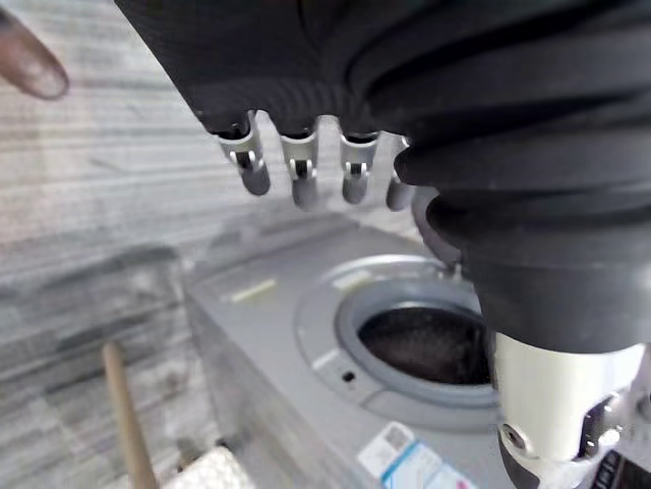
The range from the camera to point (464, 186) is 63 mm.
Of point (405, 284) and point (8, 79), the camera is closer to point (8, 79).
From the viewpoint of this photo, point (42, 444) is 564 mm away.
